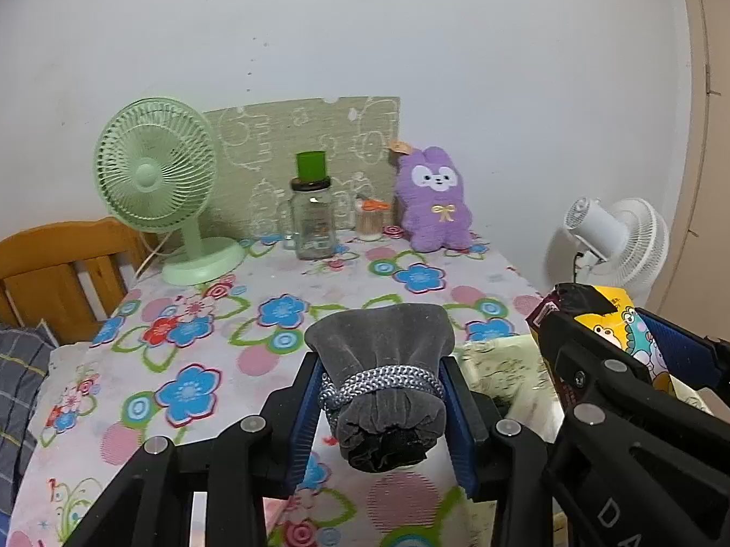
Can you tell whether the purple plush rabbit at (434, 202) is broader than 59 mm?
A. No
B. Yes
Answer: B
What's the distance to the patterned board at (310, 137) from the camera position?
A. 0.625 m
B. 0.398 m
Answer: A
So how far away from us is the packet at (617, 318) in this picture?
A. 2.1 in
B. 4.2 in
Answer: B
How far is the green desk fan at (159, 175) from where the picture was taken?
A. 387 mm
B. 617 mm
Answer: A
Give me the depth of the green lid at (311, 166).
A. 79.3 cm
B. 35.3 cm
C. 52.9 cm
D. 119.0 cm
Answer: C
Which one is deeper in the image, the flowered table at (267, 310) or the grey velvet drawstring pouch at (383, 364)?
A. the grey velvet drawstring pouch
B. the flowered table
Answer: B
